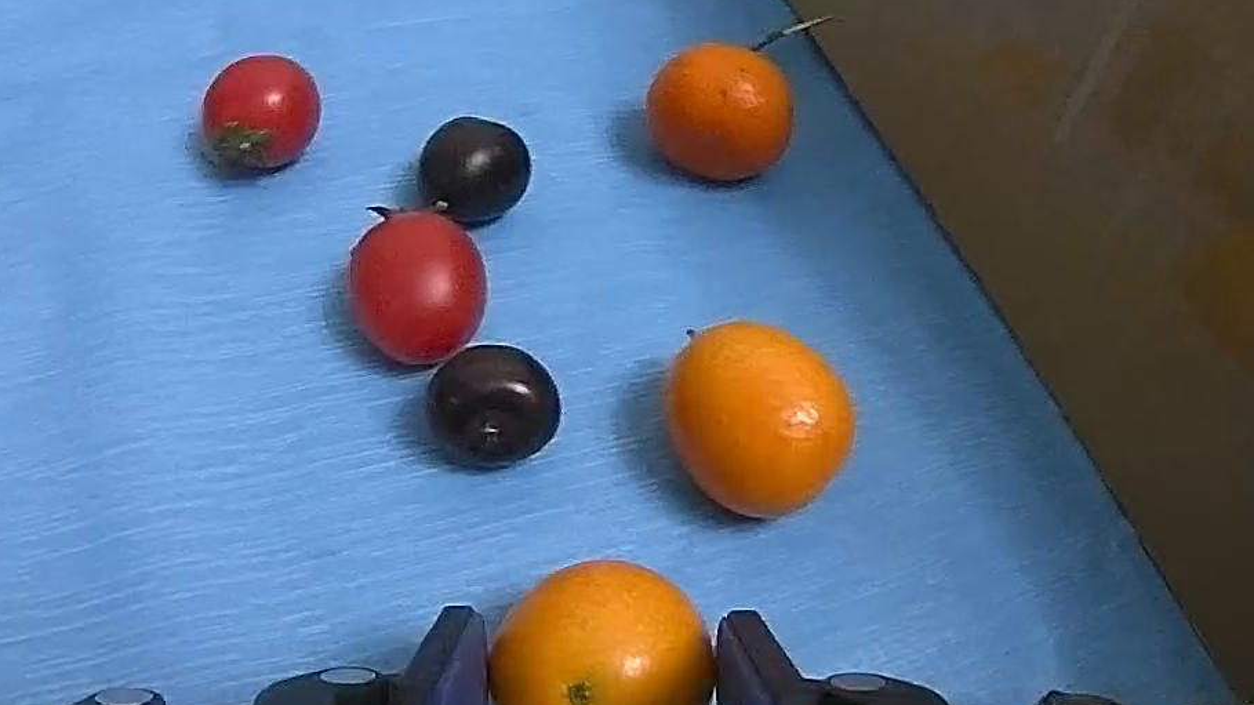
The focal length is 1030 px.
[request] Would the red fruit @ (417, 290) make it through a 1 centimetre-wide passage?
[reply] No.
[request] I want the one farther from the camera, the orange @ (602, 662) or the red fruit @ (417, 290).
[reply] The red fruit lies farther out.
